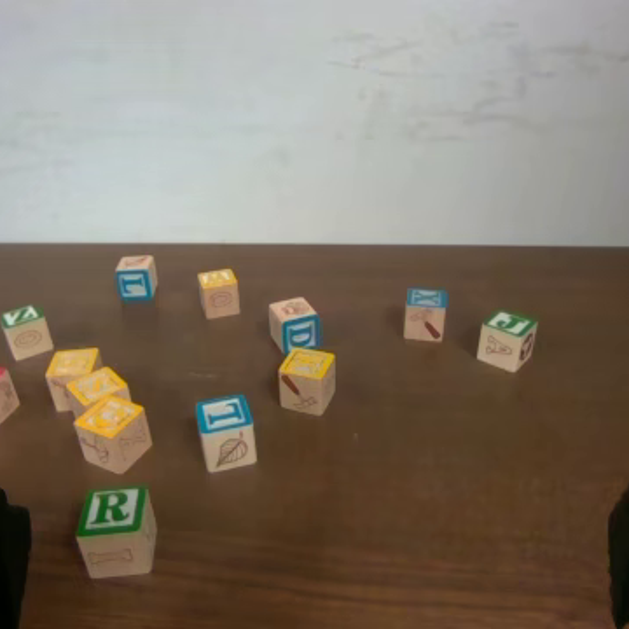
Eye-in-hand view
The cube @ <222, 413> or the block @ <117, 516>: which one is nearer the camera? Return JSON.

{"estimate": "block"}

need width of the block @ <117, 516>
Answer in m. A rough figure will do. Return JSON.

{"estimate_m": 0.04}

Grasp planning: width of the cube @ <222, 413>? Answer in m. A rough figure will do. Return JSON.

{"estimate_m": 0.03}

